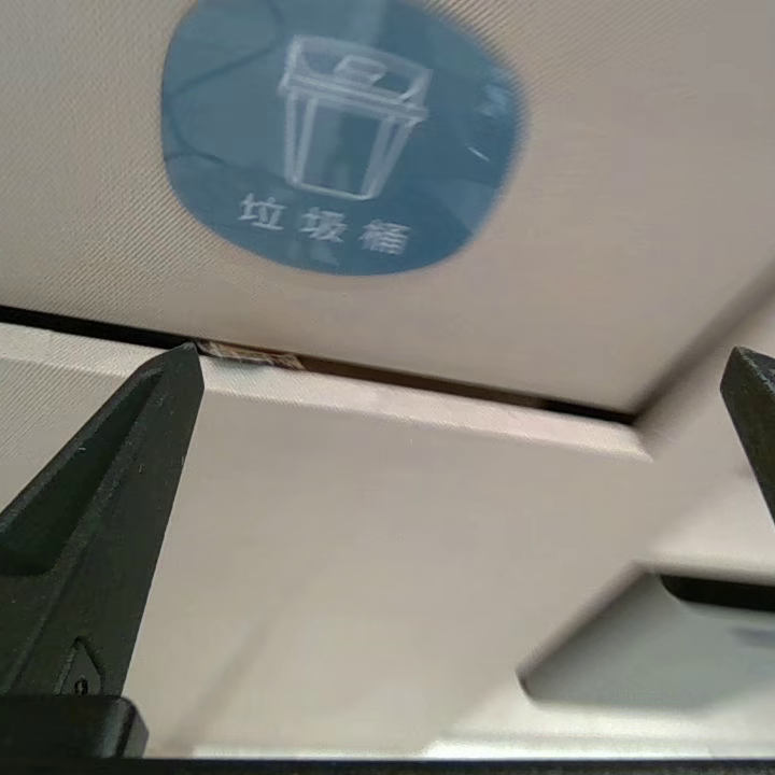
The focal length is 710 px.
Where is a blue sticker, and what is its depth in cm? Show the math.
Pixel: (340, 103)
Edges: (161, 137), (518, 137)
Size in the image = 518 − 161 = 357 px
True size ≈ 9.9 cm
Depth = focal length × true size / size in the image = 710 × 9.9 / 357 = 19.7 cm
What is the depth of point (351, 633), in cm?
45.6
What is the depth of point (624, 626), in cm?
59.2
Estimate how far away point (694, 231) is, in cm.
23.0
